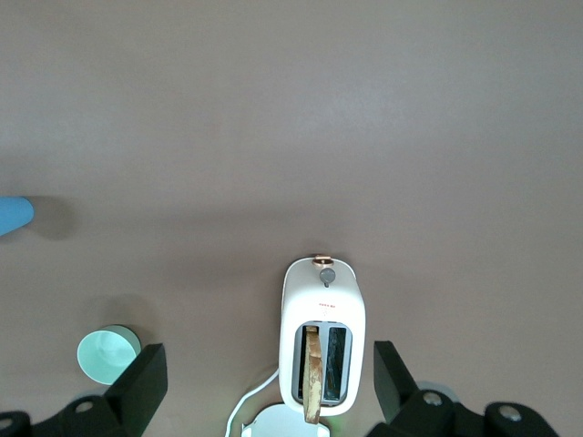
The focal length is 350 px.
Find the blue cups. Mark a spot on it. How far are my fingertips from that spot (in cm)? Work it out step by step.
Where the fingertips would meet: pixel (270, 348), depth: about 16.4 cm
Blue cups: pixel (14, 214), depth: about 63.1 cm
Forward = object depth - fingertip depth = 63.1 - 16.4 = 46.7 cm
Right of the fingertips: about -49.4 cm
Down from the fingertips: about -7.0 cm
Total distance = sqrt(forward^2 + right^2 + down^2) = sqrt(46.7^2 + (-49.4)^2 + (-7.0)^2) = 68.3 cm
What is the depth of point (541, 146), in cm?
61.8
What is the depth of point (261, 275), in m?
0.69
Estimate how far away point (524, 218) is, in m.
0.65
